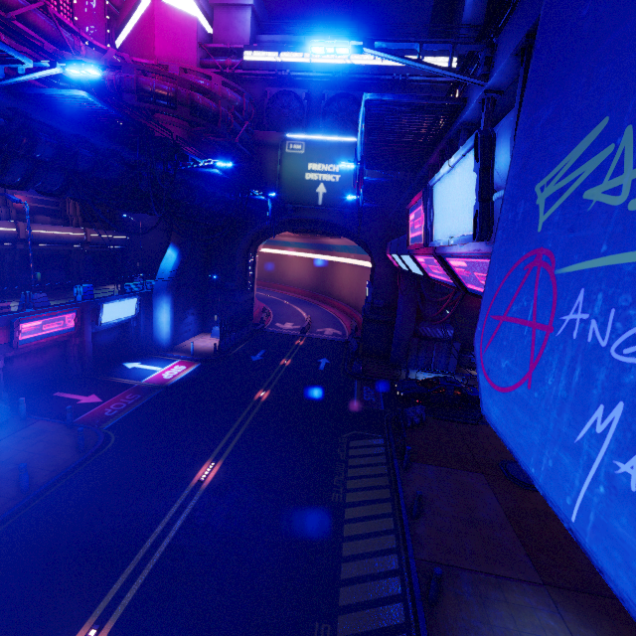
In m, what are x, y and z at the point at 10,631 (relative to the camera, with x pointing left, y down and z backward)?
(7.16, 7.30, -7.41)

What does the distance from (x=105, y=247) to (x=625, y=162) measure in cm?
3289

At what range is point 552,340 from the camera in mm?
2768

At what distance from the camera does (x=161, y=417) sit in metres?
16.6

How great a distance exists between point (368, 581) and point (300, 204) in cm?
2588

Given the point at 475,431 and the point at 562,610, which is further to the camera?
the point at 475,431

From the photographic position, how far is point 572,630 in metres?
8.43

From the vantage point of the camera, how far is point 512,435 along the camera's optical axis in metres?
3.21

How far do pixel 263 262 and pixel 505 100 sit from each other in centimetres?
6672

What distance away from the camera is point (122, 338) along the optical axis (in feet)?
79.7

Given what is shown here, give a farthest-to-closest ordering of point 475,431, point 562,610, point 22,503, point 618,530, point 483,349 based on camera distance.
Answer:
1. point 475,431
2. point 22,503
3. point 562,610
4. point 483,349
5. point 618,530

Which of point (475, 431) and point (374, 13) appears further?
point (374, 13)

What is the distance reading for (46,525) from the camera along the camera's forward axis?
10094 mm

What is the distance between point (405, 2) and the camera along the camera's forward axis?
108 ft

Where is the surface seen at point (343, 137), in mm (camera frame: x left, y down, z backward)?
(-2059, -14658, -25844)

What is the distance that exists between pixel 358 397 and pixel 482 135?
18513 millimetres

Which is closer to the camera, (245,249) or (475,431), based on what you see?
(475,431)

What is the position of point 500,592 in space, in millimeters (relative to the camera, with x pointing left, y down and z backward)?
(-5286, 7966, -9219)

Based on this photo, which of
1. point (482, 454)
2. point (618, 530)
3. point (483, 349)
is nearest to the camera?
point (618, 530)

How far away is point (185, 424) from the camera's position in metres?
16.2

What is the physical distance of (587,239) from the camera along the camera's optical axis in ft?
8.14

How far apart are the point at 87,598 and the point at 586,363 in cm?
1204

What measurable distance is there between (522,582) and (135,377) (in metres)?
21.8
